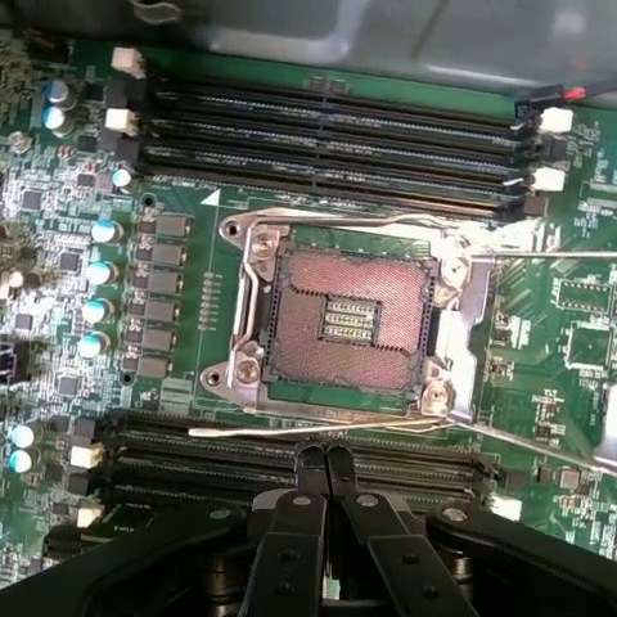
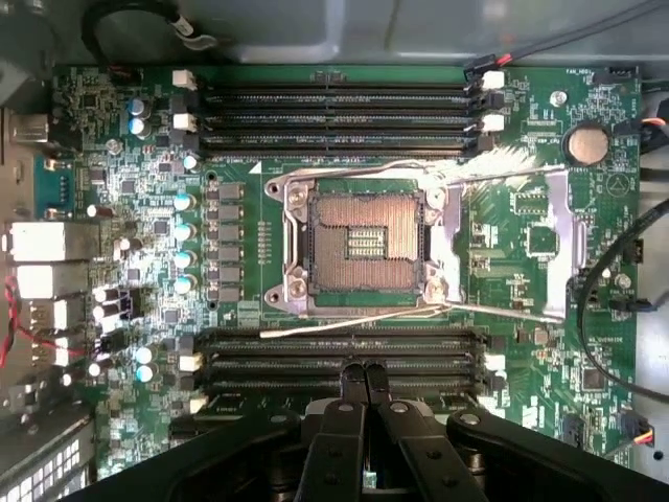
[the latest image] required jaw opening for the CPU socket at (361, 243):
8.4 cm
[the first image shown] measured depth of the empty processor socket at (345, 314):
18.9 cm
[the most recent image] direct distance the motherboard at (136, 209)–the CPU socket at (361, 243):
11.7 cm
